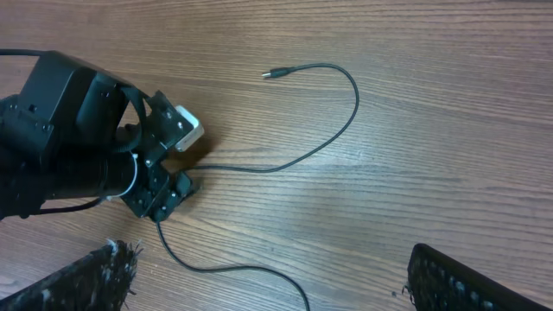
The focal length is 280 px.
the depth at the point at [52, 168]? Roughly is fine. approx. 220 millimeters
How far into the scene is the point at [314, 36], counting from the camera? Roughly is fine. approx. 425 millimeters
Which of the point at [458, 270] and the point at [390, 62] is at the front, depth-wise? the point at [458, 270]
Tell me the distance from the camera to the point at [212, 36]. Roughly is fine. approx. 457 millimeters
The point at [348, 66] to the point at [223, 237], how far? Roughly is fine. approx. 311 millimeters
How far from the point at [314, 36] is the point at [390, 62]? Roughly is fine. approx. 117 millimeters
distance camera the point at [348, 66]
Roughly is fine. approx. 410 millimeters
